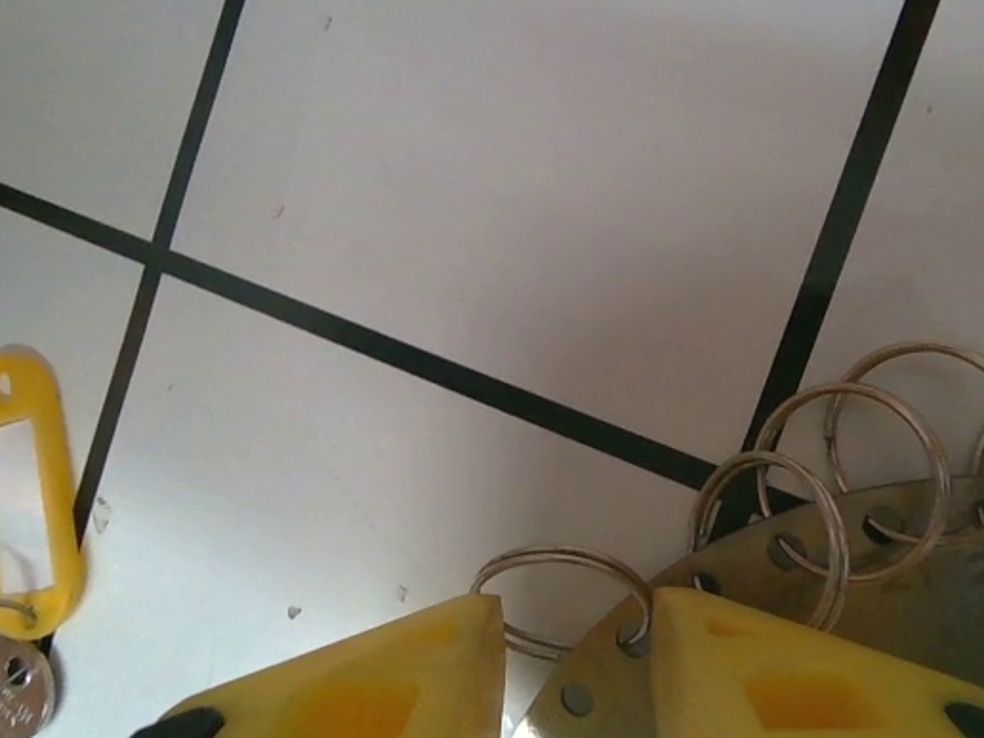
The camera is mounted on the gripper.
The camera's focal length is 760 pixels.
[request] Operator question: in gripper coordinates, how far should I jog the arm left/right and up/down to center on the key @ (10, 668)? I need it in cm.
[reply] Move 9.8 cm to the left and 3.4 cm down.
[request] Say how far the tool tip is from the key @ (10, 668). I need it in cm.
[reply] About 10.6 cm straight-line.
